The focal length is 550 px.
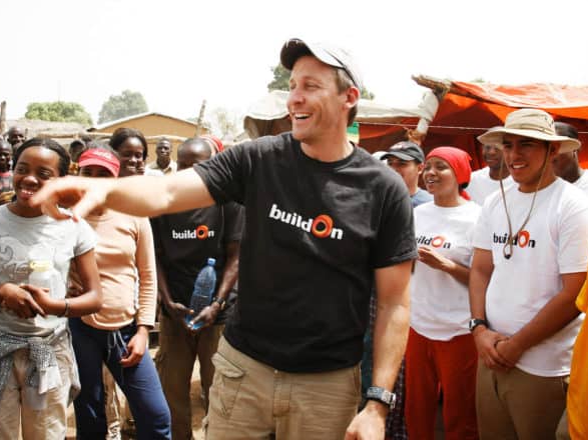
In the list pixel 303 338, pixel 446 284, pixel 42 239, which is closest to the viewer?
pixel 303 338

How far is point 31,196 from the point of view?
266cm

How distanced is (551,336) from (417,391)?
126cm

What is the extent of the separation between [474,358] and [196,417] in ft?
8.24

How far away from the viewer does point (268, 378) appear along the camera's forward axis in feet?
6.96

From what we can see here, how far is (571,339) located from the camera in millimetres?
2912

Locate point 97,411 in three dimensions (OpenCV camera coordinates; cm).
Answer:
(-118, 116, 327)

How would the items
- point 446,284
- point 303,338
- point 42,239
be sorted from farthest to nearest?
point 446,284
point 42,239
point 303,338

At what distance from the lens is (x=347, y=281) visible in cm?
214

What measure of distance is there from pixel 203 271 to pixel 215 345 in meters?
0.55

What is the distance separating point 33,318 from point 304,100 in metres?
1.70

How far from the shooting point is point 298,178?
216 centimetres

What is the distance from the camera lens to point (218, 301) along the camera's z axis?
3846 millimetres

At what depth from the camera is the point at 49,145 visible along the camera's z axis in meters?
2.83

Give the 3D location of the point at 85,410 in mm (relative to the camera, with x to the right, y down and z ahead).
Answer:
(-1248, 1143, 3250)

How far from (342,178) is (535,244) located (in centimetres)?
137

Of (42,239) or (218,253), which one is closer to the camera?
(42,239)

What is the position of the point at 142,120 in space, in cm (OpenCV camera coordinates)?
(-889, -585, 3200)

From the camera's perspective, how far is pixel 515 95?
306 inches

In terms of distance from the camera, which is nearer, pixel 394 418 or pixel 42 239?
pixel 42 239

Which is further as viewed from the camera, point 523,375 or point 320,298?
point 523,375

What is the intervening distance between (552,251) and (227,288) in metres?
2.09

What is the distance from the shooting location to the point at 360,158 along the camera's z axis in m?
2.22
